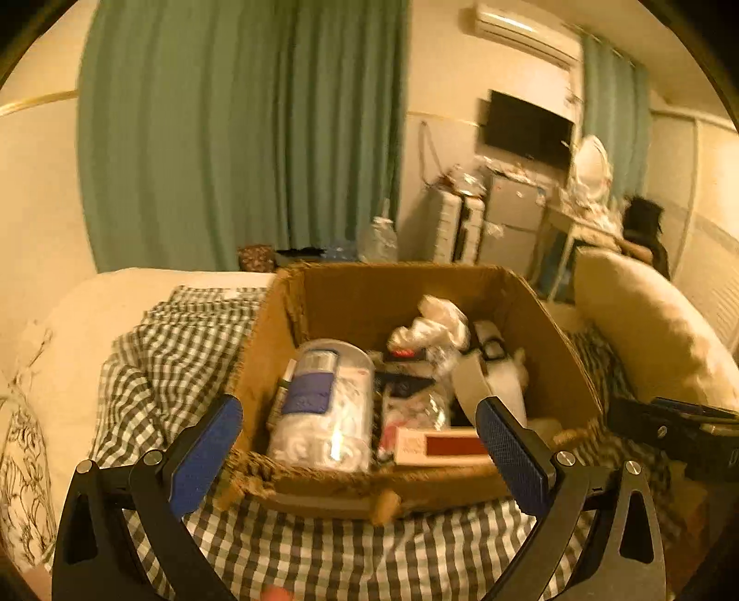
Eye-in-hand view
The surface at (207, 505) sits 193 millimeters from the camera.
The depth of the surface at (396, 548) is 187 millimeters.
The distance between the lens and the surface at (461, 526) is 202 millimeters.
